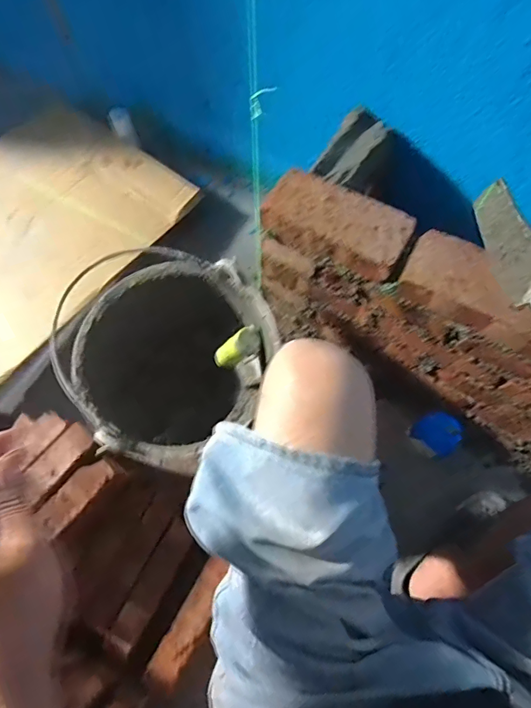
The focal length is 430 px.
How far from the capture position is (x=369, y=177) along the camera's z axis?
726 mm

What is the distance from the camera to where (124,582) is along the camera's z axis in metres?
0.703

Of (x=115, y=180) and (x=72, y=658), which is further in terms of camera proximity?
(x=115, y=180)

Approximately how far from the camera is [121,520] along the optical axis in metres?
0.740

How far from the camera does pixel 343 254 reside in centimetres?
61.1

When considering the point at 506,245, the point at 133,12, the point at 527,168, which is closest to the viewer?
the point at 506,245

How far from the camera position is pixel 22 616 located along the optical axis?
247 mm

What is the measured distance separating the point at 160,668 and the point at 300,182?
0.748 metres

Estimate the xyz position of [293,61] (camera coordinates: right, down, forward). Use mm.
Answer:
(48, -503, 733)

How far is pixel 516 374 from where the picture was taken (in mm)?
635

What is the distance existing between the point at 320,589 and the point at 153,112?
102.1 centimetres

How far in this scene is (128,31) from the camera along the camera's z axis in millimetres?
877

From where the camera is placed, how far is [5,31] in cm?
115.9

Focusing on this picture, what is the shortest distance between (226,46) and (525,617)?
0.961m

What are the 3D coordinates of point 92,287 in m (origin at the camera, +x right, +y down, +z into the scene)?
(-0.340, -0.130, 0.841)

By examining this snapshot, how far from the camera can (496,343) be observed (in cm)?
59.9

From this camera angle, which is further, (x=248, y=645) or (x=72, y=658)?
(x=72, y=658)

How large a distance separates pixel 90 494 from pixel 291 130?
2.421ft

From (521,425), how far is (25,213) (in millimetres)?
1101

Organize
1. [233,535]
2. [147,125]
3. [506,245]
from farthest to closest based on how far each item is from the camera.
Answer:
1. [147,125]
2. [506,245]
3. [233,535]

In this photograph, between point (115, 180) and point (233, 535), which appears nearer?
point (233, 535)

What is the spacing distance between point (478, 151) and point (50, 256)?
0.835 m

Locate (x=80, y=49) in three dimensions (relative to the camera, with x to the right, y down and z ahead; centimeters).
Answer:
(-41.5, -68.2, 95.4)
